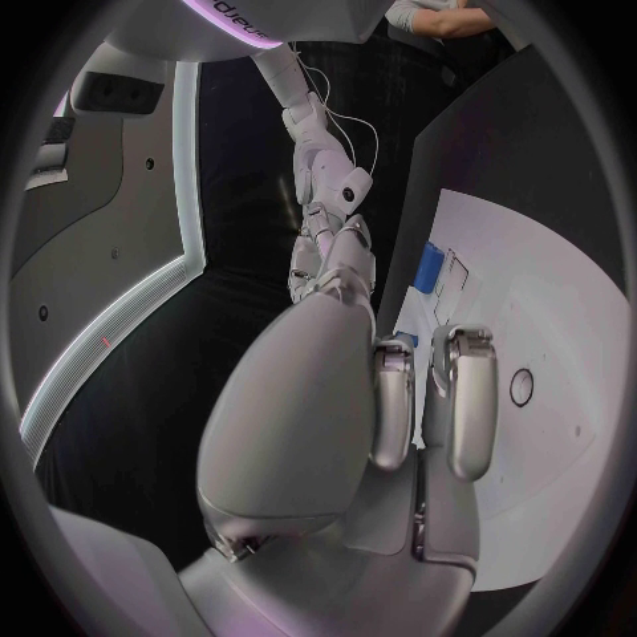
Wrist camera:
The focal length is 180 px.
(1) Is the spot at pixel [219, 186] nearer the camera than the spot at pixel [377, 185] is?
Solution: No.
(2) Distance between the spot at pixel [262, 240] and the spot at pixel [166, 247] please
Report lengths in metres.
Solution: The vector from the spot at pixel [262, 240] to the spot at pixel [166, 247] has a length of 0.88 meters.
(3) Report the point-to-point distance between the spot at pixel [219, 186] and the spot at pixel [275, 163]. Report lengths in metres.
Solution: Straight-line distance, the spot at pixel [219, 186] to the spot at pixel [275, 163]: 0.60 meters.
(4) What's the z-distance of the spot at pixel [278, 280] from the camera in metres?
Solution: From the viewpoint of this photo, the spot at pixel [278, 280] is 1.52 meters away.
(5) What distance is the spot at pixel [166, 247] from the camera at in metres?
Solution: The distance between the lens and the spot at pixel [166, 247] is 1.17 meters.
(6) Distance of the spot at pixel [248, 219] relative to the spot at pixel [278, 280] in metres?
Solution: From the spot at pixel [278, 280] to the spot at pixel [248, 219] it is 0.50 meters.
(7) Farther one, the spot at pixel [248, 219] or the spot at pixel [275, 163]?
Solution: Between the spot at pixel [248, 219] and the spot at pixel [275, 163], the greater distance from the camera belongs to the spot at pixel [248, 219].
(8) How far back from the lens is the spot at pixel [262, 240] in metres?
Solution: The z-distance from the camera to the spot at pixel [262, 240] is 1.40 meters.
